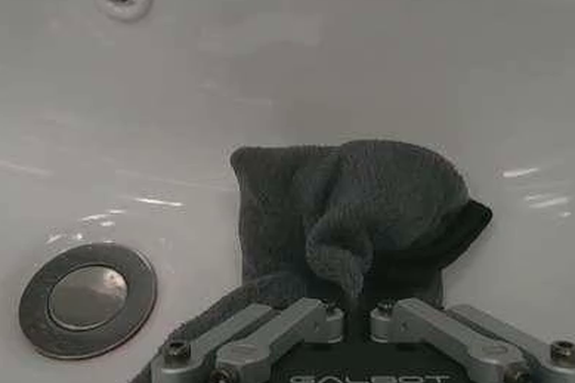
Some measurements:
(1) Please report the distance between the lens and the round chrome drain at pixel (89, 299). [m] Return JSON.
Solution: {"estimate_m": 0.252}
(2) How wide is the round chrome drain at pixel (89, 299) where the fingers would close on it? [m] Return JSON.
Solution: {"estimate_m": 0.058}
